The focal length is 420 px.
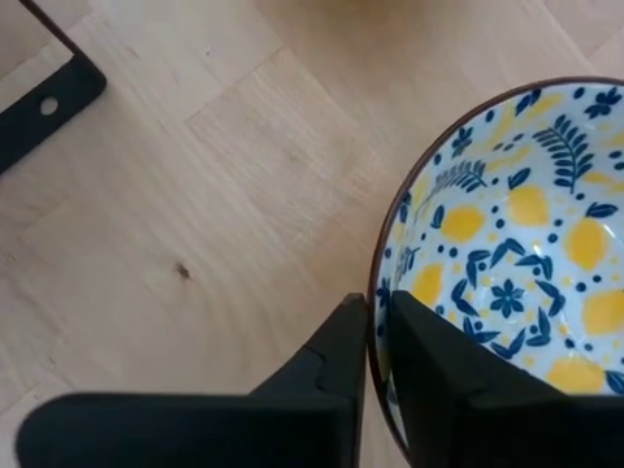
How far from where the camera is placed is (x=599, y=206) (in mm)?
128

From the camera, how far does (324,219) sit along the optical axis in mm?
156

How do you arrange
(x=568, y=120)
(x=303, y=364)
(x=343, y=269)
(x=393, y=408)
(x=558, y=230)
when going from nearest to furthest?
(x=303, y=364) → (x=393, y=408) → (x=568, y=120) → (x=558, y=230) → (x=343, y=269)

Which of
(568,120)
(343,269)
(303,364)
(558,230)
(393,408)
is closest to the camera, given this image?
(303,364)

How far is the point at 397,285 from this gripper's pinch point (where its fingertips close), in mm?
10

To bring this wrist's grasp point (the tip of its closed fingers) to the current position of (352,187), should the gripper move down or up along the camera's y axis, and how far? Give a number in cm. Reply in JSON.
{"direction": "up", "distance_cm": 3.7}

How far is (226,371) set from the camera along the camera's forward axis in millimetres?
150

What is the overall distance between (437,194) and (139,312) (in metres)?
0.108

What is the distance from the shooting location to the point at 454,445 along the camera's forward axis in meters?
0.060

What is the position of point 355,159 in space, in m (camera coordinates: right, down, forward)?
(0.016, -0.028, 0.157)

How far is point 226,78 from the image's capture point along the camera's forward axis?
0.157 m

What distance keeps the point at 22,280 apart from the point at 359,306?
0.123 meters

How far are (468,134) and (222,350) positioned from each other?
10.7 centimetres

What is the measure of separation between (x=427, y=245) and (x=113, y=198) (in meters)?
0.109

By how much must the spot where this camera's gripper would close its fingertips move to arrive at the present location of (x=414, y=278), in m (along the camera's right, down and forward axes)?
(0.014, -0.006, 0.016)

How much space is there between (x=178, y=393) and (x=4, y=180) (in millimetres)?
95

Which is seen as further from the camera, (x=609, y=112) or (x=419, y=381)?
(x=609, y=112)

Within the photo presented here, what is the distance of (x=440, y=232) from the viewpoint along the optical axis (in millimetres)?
128

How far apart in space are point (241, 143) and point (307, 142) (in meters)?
0.024

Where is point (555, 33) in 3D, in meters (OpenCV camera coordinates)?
(0.098, -0.081, 0.164)

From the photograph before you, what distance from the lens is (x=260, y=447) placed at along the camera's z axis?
3.5 cm

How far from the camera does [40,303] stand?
0.484 feet

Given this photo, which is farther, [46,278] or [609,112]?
[46,278]

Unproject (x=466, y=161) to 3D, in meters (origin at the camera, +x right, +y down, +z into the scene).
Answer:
(0.043, -0.020, 0.116)

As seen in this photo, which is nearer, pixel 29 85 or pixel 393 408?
pixel 393 408

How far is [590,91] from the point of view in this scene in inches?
4.13

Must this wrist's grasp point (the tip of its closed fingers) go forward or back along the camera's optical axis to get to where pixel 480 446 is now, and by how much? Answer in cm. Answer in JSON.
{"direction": "back", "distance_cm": 5.7}
